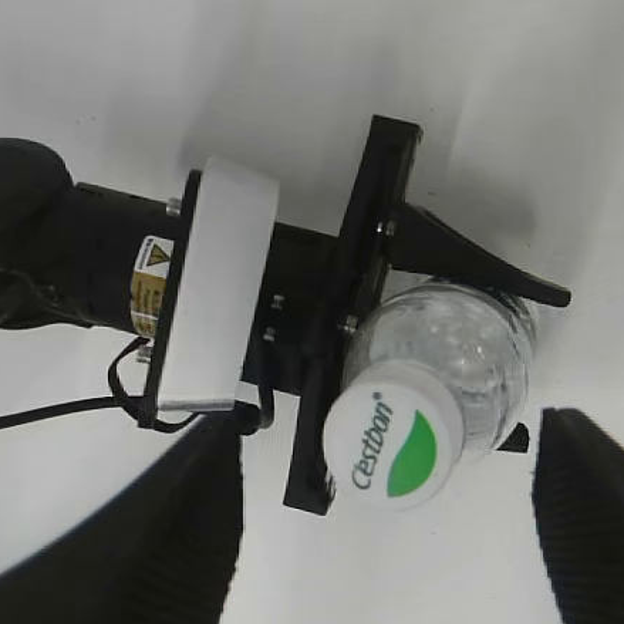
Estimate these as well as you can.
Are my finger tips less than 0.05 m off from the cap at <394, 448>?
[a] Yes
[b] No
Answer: a
